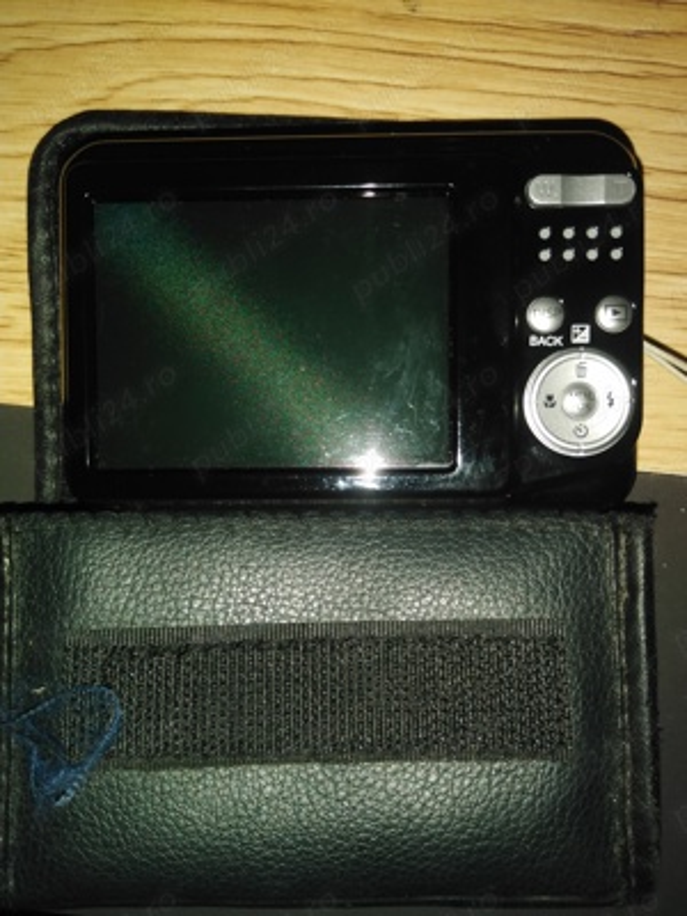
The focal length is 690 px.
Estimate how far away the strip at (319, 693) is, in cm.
10.8
